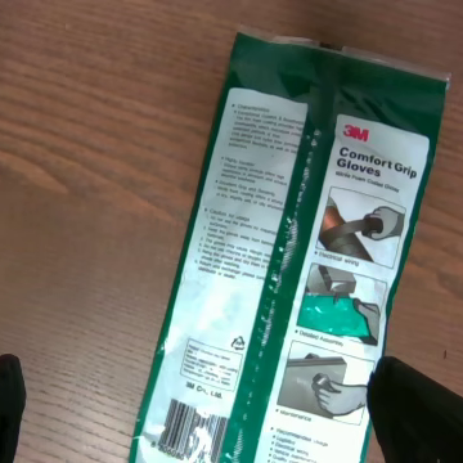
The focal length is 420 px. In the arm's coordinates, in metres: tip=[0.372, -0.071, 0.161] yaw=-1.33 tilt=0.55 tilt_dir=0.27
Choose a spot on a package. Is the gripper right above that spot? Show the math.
Package: at (327, 126)
Where the gripper would land: (196, 313)
Error right in the picture ≈ 0.081 m
Error up in the picture ≈ 0.114 m
Picture right, in the arm's axes = (cos(yaw), sin(yaw)) = (cos(-1.33), sin(-1.33)) = (0.238, -0.971)
Picture up, in the arm's axes = (-sin(yaw), cos(yaw)) = (0.971, 0.238)
Move = error right × picture right + error up × picture up = 0.081 × (0.238, -0.971) + 0.114 × (0.971, 0.238) = (0.130, -0.052) m
New position = tip + move = (0.372, -0.071) + (0.130, -0.052) = (0.502, -0.123) m
Length of the move = √(0.130² + (-0.052)²) = 0.140 m
Lined up (within 0.02 m)? 0.140 ≥ 0.02, so no
